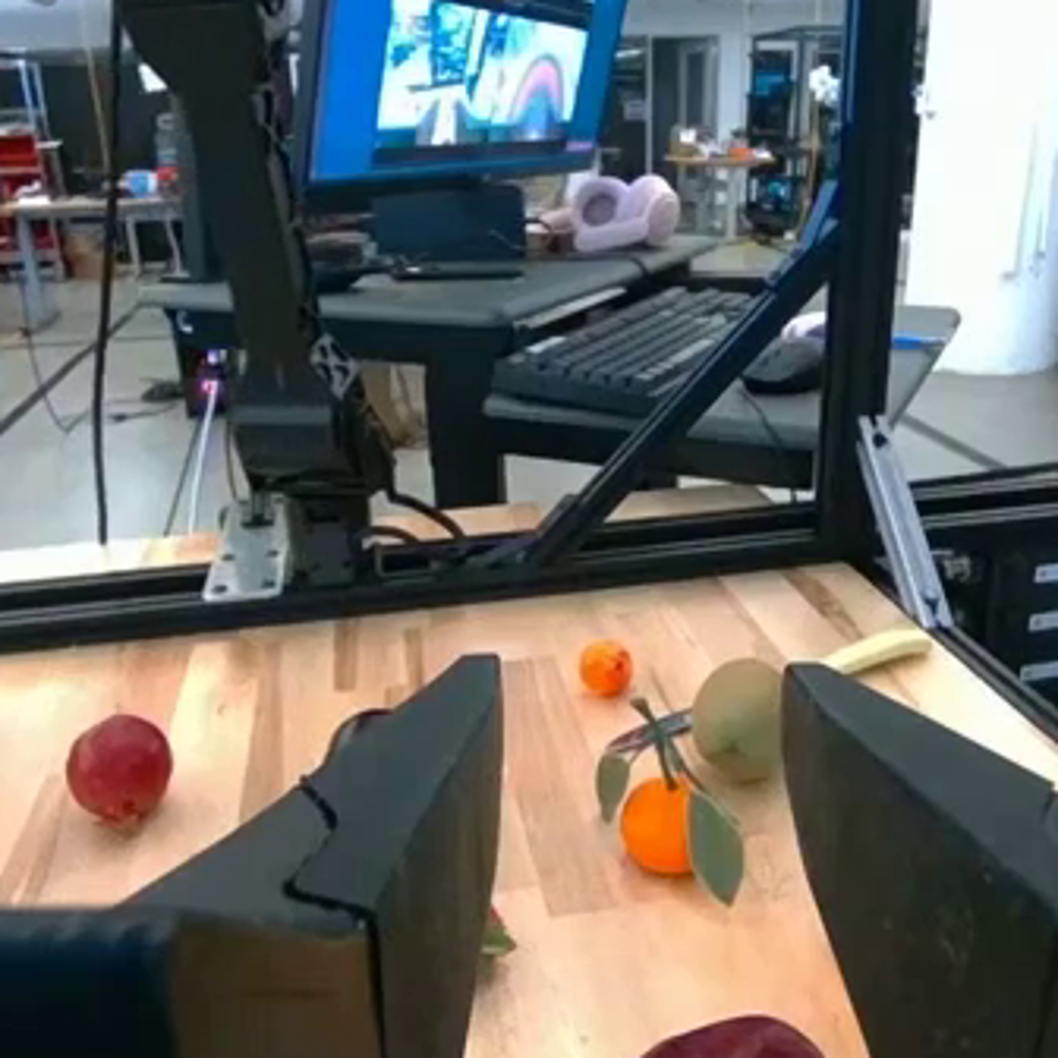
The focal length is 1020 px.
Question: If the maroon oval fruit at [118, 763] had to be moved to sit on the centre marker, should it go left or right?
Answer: right

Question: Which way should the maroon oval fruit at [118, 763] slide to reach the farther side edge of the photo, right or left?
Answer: right

